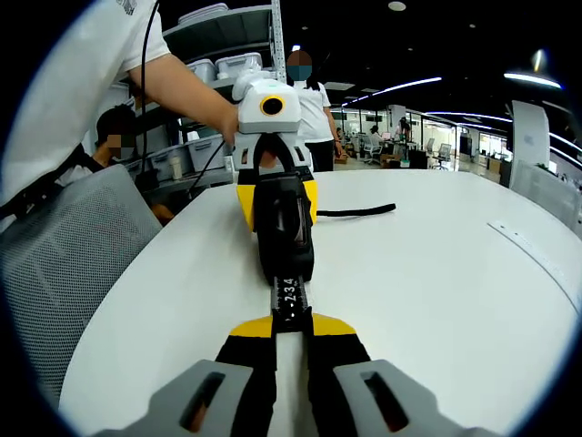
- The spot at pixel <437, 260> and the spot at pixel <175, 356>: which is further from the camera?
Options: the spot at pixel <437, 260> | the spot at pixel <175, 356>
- the spot at pixel <437, 260>
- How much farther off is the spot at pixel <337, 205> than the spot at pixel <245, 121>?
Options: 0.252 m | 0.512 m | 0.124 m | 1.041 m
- 0.124 m
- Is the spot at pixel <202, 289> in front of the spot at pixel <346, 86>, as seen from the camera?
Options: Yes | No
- Yes
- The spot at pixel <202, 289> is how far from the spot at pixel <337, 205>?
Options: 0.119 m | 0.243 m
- 0.243 m
